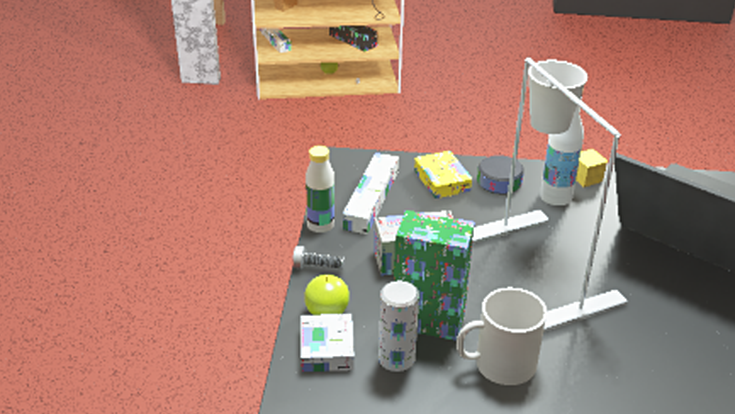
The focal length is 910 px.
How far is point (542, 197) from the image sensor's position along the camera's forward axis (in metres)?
1.650

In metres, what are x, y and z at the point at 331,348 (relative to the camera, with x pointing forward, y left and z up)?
(1.299, 0.050, -0.203)

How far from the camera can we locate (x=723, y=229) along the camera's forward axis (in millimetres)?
1393

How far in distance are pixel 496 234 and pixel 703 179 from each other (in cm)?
45.1

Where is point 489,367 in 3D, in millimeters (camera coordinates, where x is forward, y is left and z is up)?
(1280, -174, -229)

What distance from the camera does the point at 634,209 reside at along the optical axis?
151.1 centimetres

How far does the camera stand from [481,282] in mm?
1464

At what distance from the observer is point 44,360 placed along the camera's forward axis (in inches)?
96.25

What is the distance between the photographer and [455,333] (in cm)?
134.7

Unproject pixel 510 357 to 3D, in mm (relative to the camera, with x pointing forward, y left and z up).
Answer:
(1251, -199, -210)

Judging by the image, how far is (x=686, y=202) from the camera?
4.565 ft

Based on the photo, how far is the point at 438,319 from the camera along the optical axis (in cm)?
134.0

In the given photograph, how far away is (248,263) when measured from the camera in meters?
2.772
